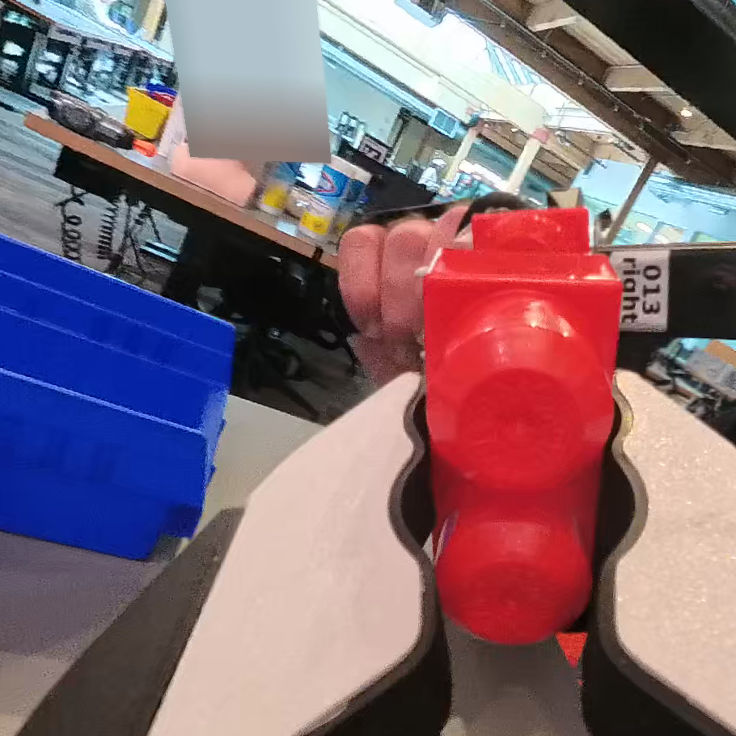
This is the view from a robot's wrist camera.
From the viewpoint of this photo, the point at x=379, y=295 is 290 millimeters away.
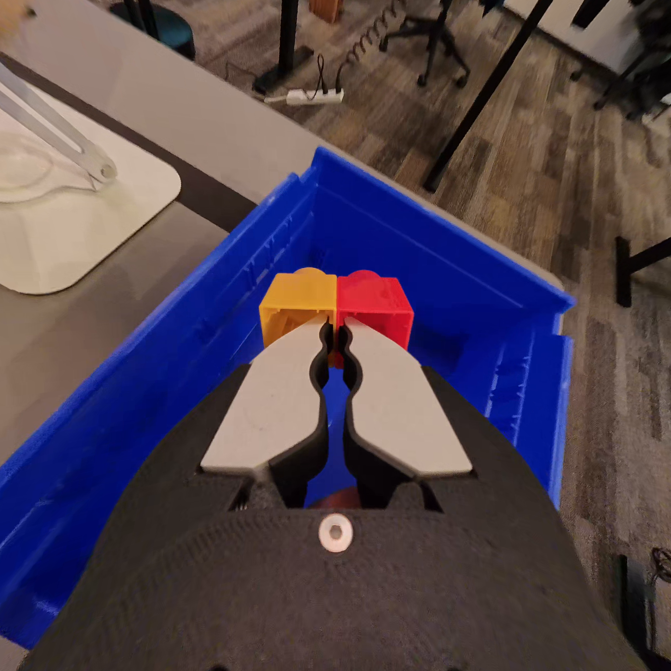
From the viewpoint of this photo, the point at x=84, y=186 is 243 millimeters away.
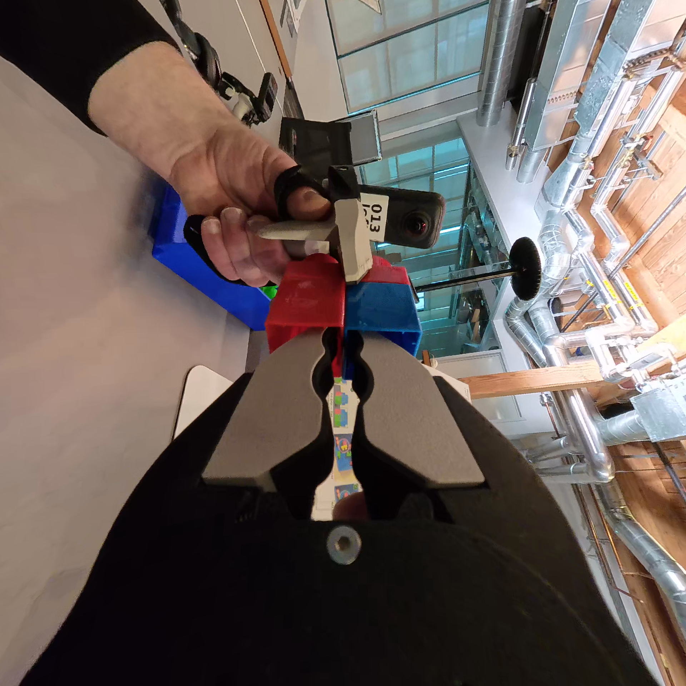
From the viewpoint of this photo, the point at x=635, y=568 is 2837 millimeters away.
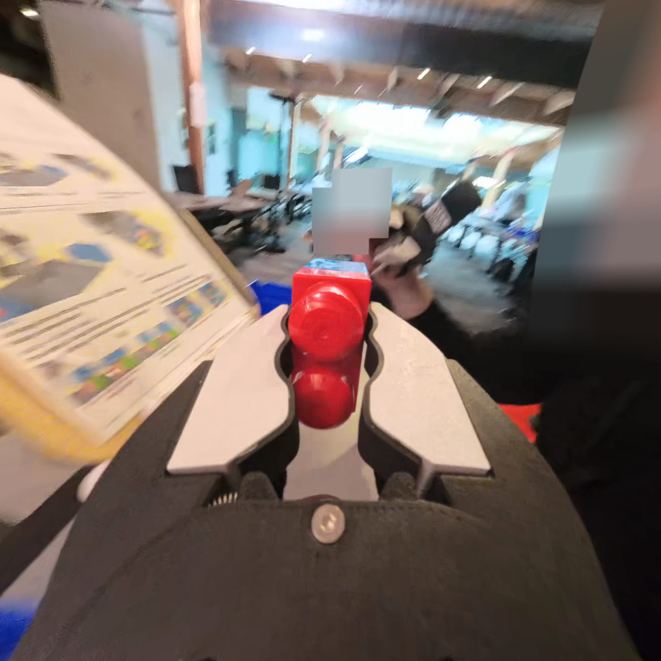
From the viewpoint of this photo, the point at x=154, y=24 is 4642 millimeters away.
